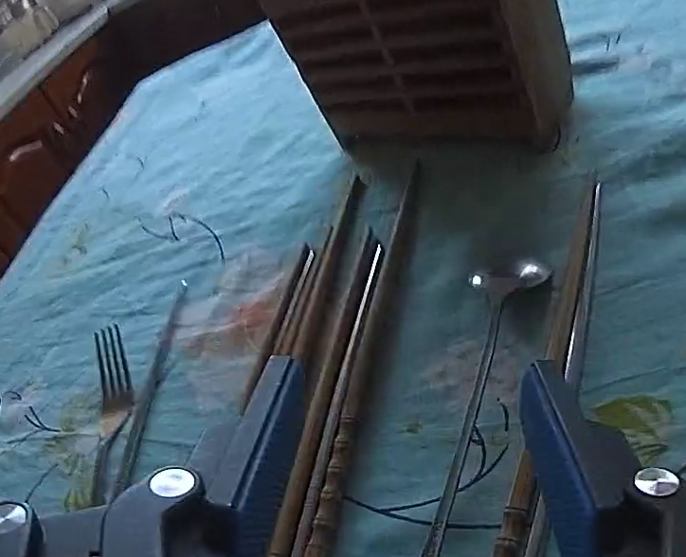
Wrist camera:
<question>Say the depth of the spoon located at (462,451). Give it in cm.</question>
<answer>19.2 cm</answer>
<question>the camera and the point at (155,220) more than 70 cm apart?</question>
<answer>no</answer>
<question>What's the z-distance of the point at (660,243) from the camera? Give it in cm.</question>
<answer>20.8 cm</answer>
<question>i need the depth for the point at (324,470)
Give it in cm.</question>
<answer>21.0 cm</answer>
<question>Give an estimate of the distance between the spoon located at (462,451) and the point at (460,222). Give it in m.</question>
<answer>0.118 m</answer>
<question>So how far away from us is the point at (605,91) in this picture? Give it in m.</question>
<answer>0.287 m</answer>
